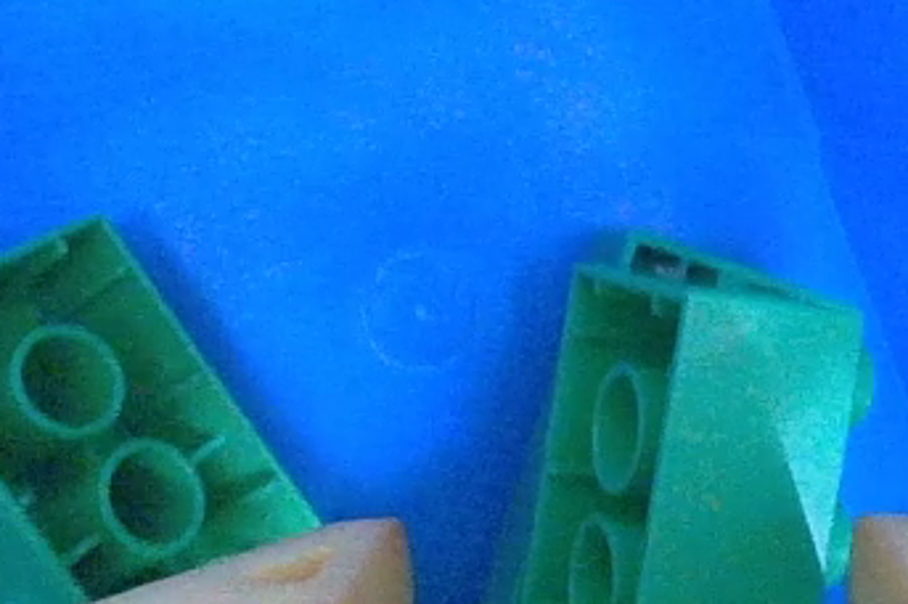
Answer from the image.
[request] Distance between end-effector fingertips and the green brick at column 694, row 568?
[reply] 0.6 cm.
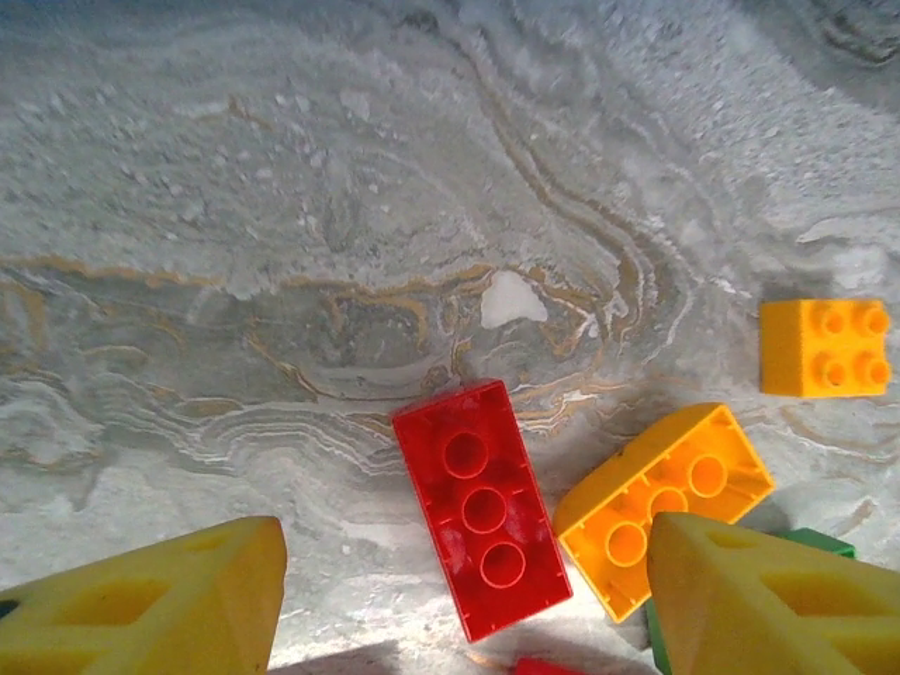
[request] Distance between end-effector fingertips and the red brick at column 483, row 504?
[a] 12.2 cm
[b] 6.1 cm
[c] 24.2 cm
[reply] b
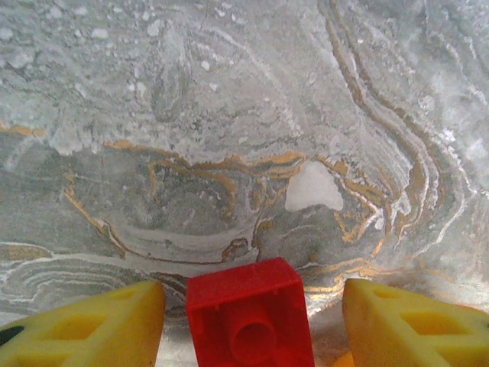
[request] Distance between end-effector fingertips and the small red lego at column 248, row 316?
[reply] 1.1 cm.
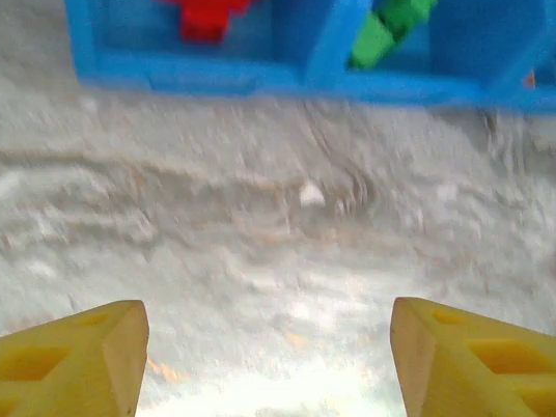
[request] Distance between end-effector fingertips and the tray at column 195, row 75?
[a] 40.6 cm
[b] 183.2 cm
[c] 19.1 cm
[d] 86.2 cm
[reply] c
